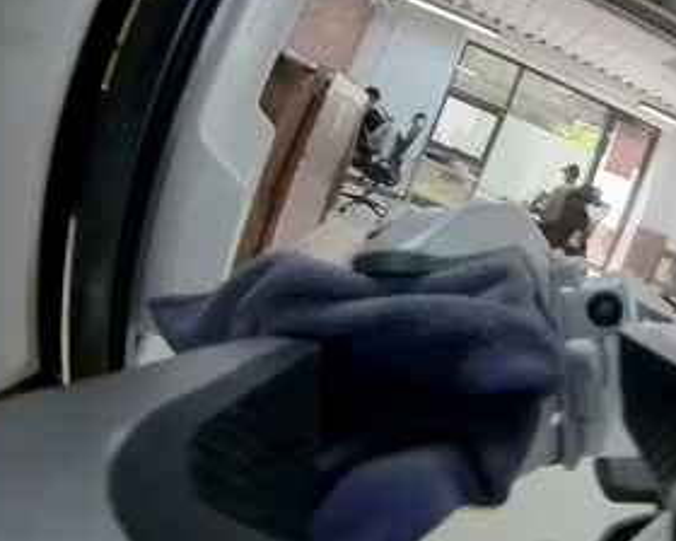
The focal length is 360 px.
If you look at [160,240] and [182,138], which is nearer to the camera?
[182,138]

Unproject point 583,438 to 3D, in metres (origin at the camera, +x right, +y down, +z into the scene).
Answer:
(0.109, 0.091, 0.155)

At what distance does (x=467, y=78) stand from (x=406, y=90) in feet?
2.41

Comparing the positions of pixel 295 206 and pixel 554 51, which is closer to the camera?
pixel 295 206

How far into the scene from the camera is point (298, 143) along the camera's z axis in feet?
4.93

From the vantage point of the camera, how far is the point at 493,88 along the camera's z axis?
3.53 metres

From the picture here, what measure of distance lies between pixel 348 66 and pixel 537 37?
7.661 feet

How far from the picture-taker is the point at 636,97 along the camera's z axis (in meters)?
2.95

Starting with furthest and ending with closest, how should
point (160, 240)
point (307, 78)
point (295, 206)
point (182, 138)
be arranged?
point (295, 206), point (307, 78), point (160, 240), point (182, 138)

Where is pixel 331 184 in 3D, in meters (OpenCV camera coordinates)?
(-0.049, -0.501, 2.211)

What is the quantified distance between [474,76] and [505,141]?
87.0 centimetres

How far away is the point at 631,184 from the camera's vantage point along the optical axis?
334.1 cm

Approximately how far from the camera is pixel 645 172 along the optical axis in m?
3.22

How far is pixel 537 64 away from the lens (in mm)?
3257

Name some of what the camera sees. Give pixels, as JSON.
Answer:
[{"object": "cloth", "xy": [397, 377]}]

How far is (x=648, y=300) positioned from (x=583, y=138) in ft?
14.47

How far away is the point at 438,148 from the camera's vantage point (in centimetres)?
400.0

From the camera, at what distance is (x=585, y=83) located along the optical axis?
3.15 m
